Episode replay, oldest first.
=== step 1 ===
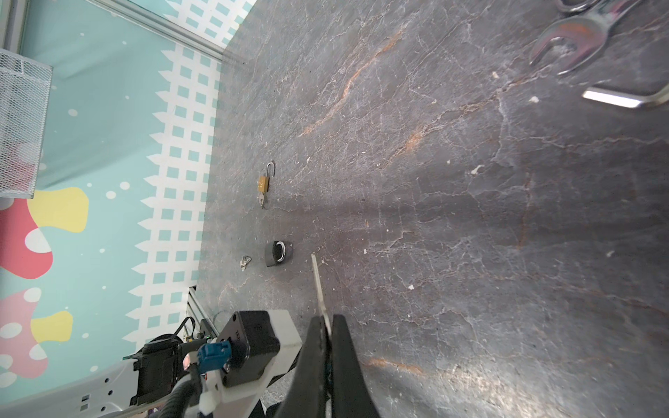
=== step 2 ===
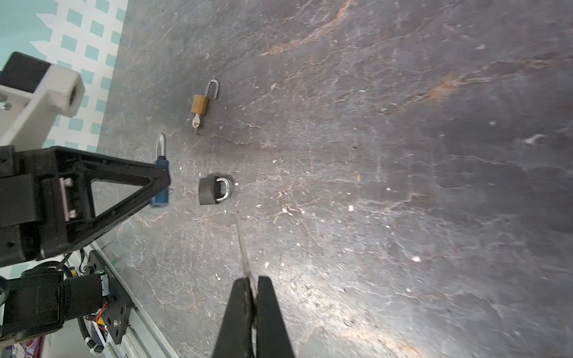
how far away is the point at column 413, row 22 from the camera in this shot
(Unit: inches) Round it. 8
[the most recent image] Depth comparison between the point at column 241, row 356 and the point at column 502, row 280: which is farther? point at column 502, row 280
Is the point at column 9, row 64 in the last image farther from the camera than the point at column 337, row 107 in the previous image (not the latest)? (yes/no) no
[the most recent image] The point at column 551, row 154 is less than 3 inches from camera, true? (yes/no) no
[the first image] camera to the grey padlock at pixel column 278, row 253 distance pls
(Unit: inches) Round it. 13
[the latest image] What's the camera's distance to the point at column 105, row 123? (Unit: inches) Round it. 21
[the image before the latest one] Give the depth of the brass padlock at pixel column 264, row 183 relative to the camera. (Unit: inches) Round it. 15
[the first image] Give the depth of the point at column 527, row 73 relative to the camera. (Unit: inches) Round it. 6
